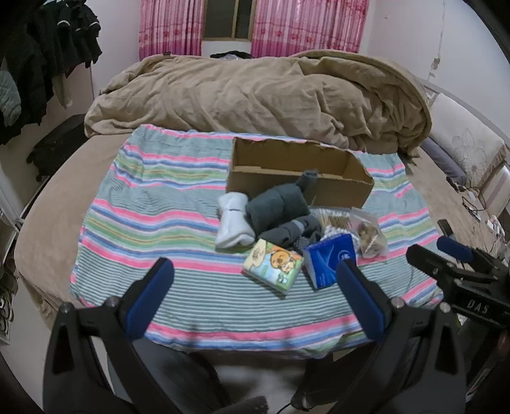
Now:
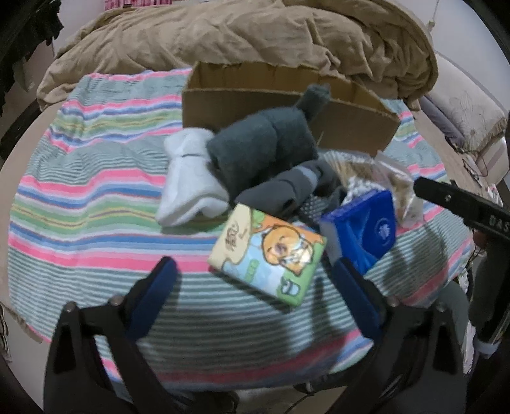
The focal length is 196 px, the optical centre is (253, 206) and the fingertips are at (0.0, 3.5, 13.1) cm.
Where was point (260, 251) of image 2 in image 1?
[269, 261]
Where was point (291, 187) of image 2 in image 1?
[287, 231]
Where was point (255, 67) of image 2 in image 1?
[275, 144]
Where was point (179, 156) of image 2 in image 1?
[228, 209]
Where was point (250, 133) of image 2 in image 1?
[268, 202]
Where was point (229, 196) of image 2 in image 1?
[255, 234]
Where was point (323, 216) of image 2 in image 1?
[305, 248]
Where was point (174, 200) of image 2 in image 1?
[226, 235]
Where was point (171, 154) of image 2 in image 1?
[223, 208]
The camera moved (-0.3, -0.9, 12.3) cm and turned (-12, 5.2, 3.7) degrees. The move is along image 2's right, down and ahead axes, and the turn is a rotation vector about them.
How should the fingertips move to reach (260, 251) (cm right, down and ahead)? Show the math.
Same point in image 1: (269, 261)
Lens distortion: too large to triangulate
Depth ~ 11.1 cm
Right of the camera = (x - centre x) * depth / focal length = (260 - 253) * 11.1 / 196 = 0.4 cm
Down from the camera = (y - centre y) * depth / focal length = (251 - 206) * 11.1 / 196 = 2.5 cm
From the fingertips = (right, down, depth) - fingertips = (0.4, 2.5, 11.1) - (0.0, 3.5, 13.1) = (0.4, -1.0, -2.0) cm
Between the fingers? maybe
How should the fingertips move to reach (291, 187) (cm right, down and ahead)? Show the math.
Same point in image 1: (287, 231)
Lens distortion: too large to triangulate
Depth ~ 12.7 cm
Right of the camera = (x - centre x) * depth / focal length = (291 - 253) * 12.7 / 196 = 2.5 cm
Down from the camera = (y - centre y) * depth / focal length = (187 - 206) * 12.7 / 196 = -1.2 cm
From the fingertips = (right, down, depth) - fingertips = (2.5, -1.2, 12.7) - (0.0, 3.5, 13.1) = (2.5, -4.7, -0.4) cm
Between the fingers? no
